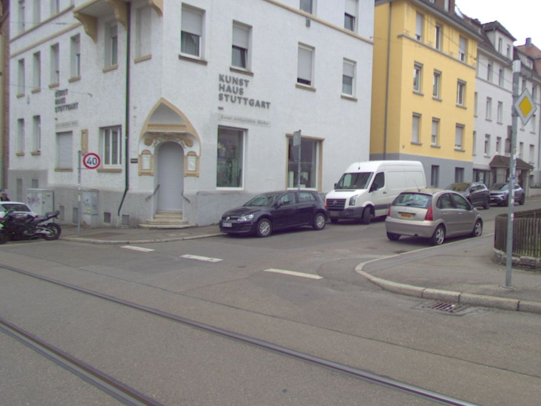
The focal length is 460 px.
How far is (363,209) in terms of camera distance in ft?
58.9

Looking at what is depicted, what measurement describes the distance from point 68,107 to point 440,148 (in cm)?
2166

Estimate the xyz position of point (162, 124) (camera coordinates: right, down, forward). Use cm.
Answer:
(-382, -275, 1705)

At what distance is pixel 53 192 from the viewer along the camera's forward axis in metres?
23.5

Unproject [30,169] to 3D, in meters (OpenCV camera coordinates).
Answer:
(-12.63, -1.74, 26.02)

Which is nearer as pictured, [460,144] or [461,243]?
[461,243]

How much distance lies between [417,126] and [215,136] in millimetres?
15161

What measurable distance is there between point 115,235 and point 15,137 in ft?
47.9

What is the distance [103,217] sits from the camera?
19676 mm

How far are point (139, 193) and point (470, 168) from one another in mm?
24562

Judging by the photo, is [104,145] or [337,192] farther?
[104,145]

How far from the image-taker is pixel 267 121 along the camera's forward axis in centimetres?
1956

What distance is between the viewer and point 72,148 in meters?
22.4

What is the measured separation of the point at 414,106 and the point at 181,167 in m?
15.7

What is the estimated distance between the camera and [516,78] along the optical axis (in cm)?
642

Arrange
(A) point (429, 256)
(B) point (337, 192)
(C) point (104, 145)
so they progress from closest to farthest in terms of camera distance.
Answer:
(A) point (429, 256), (B) point (337, 192), (C) point (104, 145)

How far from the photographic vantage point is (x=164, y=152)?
18.1 metres

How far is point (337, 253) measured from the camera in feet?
37.0

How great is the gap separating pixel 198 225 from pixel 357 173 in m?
6.87

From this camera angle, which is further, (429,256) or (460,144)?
(460,144)

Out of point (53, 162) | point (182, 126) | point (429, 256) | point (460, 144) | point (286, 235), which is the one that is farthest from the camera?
point (460, 144)

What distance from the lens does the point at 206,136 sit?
694 inches

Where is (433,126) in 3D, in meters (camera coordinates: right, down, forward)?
(10.71, -4.89, 29.23)
